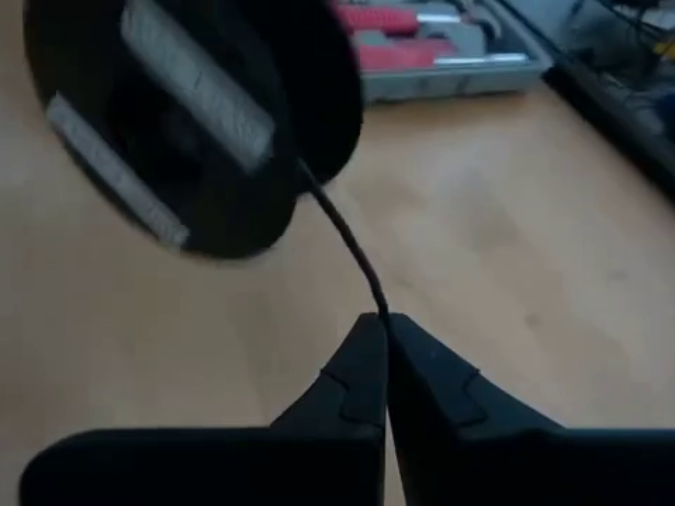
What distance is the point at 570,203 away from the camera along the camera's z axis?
0.29m

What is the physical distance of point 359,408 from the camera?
0.06 metres

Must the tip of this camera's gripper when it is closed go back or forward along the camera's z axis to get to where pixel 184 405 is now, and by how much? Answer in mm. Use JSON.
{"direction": "forward", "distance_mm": 63}

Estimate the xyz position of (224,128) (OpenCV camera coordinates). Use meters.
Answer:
(-0.021, -0.023, 0.086)

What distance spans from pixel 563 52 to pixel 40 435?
0.41m

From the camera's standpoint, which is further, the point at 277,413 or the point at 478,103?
the point at 478,103

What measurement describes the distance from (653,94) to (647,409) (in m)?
2.26

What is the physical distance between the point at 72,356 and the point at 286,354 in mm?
82

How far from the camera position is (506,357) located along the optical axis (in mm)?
213

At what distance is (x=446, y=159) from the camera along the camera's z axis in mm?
285

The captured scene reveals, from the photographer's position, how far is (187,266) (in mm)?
206

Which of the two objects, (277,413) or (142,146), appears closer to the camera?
(142,146)

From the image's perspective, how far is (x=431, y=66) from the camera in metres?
0.29

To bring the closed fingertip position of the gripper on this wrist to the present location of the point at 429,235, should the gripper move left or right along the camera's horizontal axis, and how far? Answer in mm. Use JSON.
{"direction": "right", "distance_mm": 38}

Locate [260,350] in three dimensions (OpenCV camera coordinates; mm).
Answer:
(-32, 41, 191)

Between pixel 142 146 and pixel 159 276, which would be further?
pixel 159 276

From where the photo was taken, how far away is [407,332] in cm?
9.2

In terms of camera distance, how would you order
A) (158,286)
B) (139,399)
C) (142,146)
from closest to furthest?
(142,146) < (139,399) < (158,286)

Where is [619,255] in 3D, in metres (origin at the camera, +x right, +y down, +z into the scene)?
(0.168, 0.001, 0.269)

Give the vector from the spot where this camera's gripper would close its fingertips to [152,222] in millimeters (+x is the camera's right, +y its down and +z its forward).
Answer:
(-56, -26, 2)

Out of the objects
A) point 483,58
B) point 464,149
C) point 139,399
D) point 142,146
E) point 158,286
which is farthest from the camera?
point 483,58

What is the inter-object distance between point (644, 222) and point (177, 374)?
29.2 cm

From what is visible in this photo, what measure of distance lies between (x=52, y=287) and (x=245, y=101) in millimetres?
151

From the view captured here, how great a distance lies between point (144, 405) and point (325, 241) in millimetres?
109

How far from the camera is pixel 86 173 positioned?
11.0 centimetres

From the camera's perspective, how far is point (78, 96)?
0.10 metres

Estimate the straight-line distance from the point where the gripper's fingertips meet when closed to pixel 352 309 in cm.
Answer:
10.2
